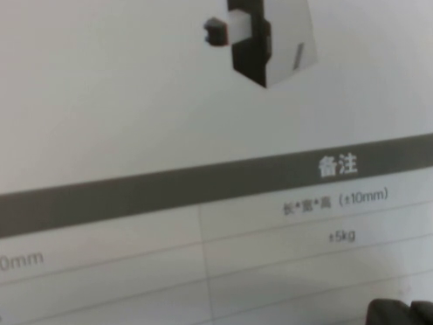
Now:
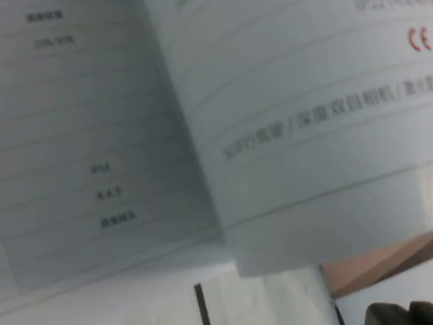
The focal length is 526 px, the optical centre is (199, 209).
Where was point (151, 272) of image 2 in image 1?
out of view
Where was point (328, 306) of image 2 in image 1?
out of view
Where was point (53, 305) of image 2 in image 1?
out of view
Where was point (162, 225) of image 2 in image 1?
out of view
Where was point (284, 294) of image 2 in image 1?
out of view
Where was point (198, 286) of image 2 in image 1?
out of view
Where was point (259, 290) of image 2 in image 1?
out of view
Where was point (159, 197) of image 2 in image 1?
out of view
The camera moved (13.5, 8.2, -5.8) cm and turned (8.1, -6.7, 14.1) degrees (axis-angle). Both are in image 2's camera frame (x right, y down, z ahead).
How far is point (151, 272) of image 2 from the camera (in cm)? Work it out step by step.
In image 1: out of view, so can't triangulate
Estimated depth: about 20.9 cm
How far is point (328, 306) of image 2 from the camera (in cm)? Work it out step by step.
In image 1: out of view, so can't triangulate
Estimated depth: about 22.6 cm
